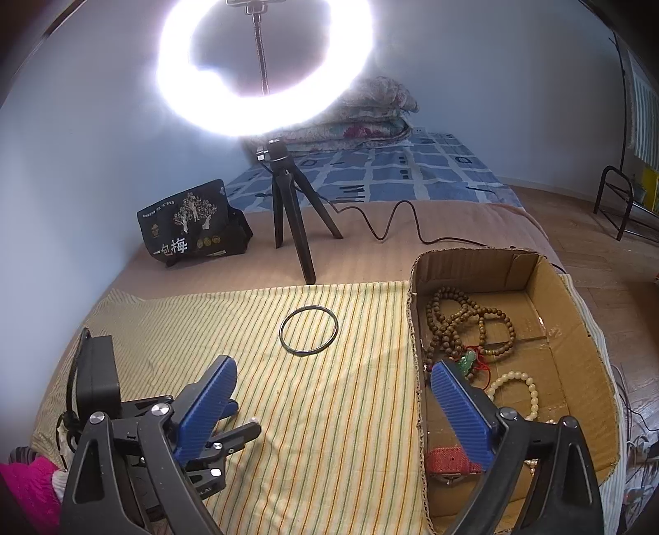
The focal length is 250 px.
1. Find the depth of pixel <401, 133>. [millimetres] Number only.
891
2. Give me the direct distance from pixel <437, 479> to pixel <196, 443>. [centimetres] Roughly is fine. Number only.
18
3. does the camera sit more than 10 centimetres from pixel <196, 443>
nope
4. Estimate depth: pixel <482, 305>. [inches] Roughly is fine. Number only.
10
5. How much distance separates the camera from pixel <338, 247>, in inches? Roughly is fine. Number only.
16
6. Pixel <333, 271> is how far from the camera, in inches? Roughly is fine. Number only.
15
